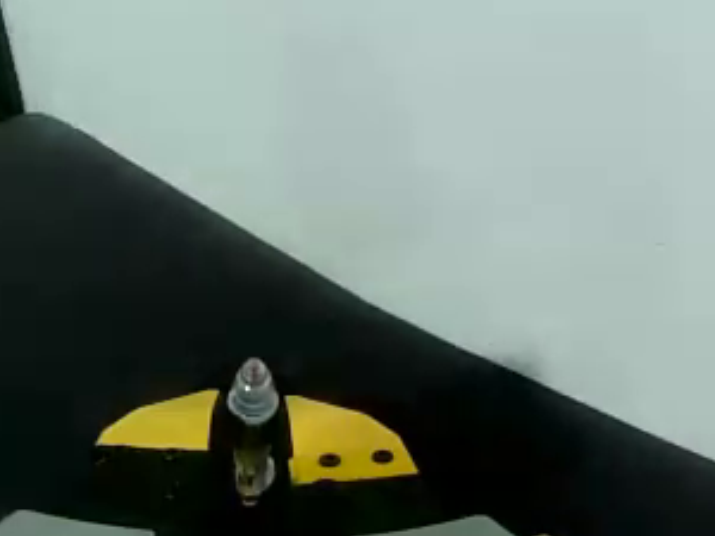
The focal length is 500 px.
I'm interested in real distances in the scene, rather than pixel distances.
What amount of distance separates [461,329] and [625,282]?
145 millimetres

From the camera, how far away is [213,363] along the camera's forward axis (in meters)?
0.374

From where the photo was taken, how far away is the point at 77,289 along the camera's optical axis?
398 millimetres

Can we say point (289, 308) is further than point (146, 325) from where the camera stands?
Yes

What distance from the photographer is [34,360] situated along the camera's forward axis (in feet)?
1.108

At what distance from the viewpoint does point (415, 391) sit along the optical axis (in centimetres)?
38.2

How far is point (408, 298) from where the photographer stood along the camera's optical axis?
0.423 m

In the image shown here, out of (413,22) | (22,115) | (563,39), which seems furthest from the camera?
(22,115)

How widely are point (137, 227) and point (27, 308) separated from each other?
14.4 cm

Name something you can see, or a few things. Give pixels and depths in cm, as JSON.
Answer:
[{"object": "white wall", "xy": [527, 1], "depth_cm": 23.7}, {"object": "pen", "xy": [251, 389], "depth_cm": 11.9}]

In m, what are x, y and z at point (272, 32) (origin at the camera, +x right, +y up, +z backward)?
(-0.058, 0.171, -0.334)

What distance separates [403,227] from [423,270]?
3.9 centimetres

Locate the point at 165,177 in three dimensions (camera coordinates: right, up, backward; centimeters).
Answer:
(-21.1, 9.7, -52.2)

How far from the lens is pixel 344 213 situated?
407mm

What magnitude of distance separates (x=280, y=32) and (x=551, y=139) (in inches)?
8.03

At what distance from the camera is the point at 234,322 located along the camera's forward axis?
406 mm

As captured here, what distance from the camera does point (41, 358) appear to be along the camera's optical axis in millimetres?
341

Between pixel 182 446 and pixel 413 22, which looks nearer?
pixel 182 446
